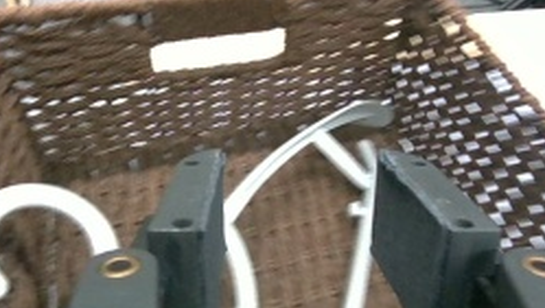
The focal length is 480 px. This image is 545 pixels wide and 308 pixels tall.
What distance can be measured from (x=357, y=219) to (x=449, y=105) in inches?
3.62

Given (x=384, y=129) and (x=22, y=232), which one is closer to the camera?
(x=22, y=232)

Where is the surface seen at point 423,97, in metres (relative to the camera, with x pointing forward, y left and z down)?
(0.315, -0.099, -0.037)

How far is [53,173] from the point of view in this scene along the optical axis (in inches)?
12.20

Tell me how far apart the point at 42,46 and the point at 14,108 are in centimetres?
4.1

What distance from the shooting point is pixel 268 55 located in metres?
0.31

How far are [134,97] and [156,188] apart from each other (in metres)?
0.06

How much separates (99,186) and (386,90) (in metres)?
0.22

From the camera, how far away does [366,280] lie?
286 mm

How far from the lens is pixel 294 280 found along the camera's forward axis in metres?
0.28

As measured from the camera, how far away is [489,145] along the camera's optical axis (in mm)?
263

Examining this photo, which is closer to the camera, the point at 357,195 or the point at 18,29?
the point at 18,29

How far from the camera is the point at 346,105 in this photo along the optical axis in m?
0.37

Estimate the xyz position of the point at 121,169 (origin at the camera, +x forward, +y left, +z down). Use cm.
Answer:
(32.2, 10.3, 1.0)

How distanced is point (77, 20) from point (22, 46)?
33mm

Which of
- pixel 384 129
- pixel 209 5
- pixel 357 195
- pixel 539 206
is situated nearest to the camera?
pixel 539 206

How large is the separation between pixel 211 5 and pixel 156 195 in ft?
0.41

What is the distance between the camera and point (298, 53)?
313mm

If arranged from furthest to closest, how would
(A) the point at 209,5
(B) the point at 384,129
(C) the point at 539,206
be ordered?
1. (B) the point at 384,129
2. (A) the point at 209,5
3. (C) the point at 539,206

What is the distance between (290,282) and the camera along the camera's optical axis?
28.1 cm

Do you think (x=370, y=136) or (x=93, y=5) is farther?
(x=370, y=136)

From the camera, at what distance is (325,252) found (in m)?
0.30

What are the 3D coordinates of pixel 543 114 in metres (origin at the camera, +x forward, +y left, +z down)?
(0.225, -0.128, -0.019)
